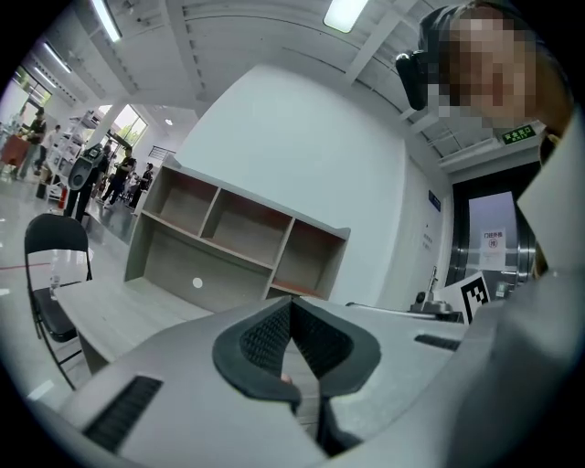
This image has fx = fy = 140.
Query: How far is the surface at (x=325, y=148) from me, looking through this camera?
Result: 72.4 cm
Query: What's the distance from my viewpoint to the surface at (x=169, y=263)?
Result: 52.6 cm
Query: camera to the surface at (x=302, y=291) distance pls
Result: 55.0 cm
